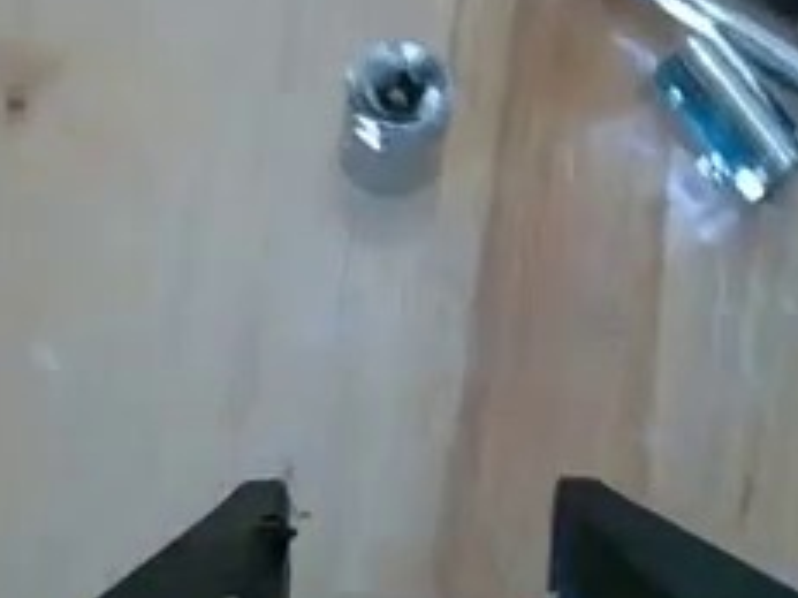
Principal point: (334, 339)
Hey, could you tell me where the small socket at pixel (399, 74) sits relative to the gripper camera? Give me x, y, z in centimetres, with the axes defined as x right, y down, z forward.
(1.1, -4.4, 18.9)

